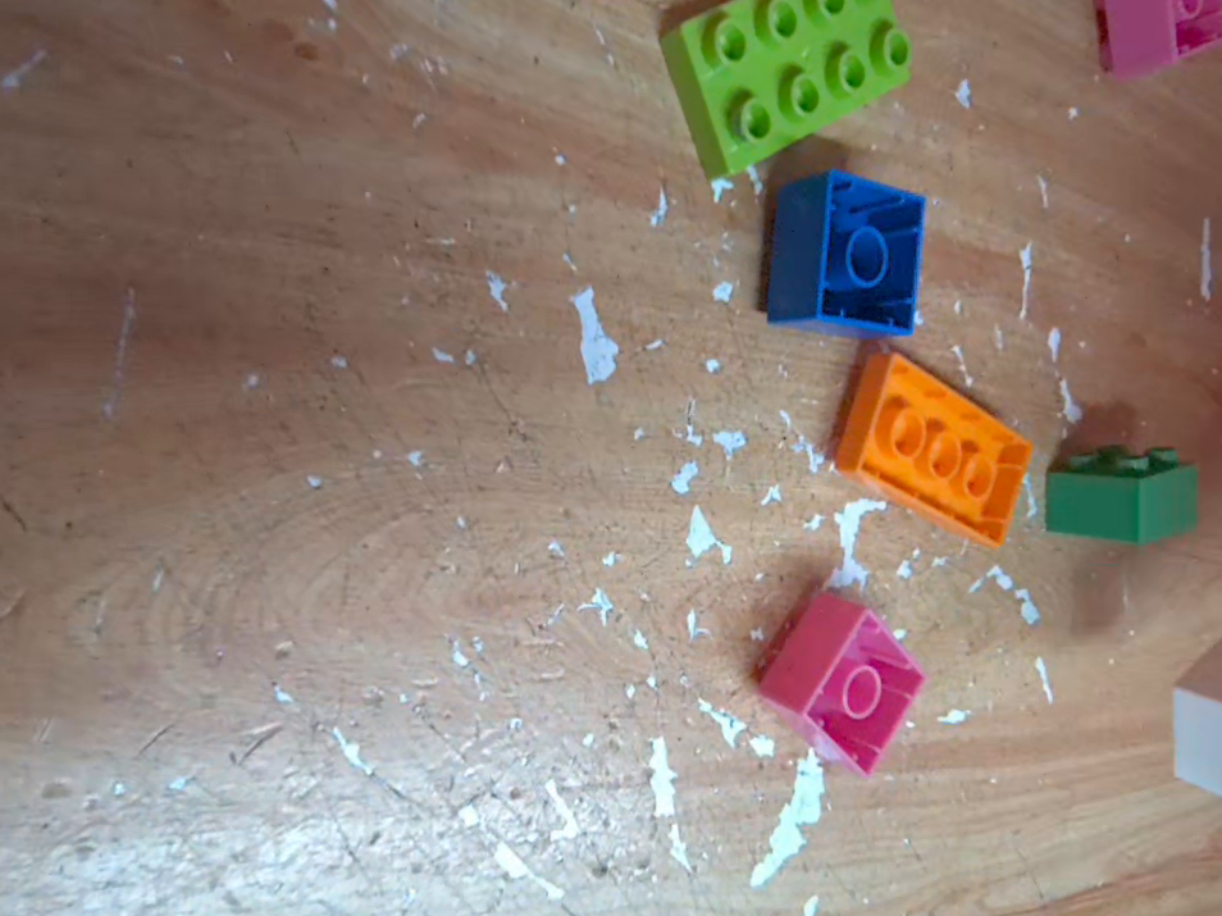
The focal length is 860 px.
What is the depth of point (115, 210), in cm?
14.8
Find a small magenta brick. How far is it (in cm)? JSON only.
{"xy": [844, 678], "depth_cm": 22.0}
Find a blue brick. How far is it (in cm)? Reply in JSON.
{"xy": [852, 224], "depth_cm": 21.6}
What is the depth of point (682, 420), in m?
0.211
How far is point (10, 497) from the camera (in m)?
0.145
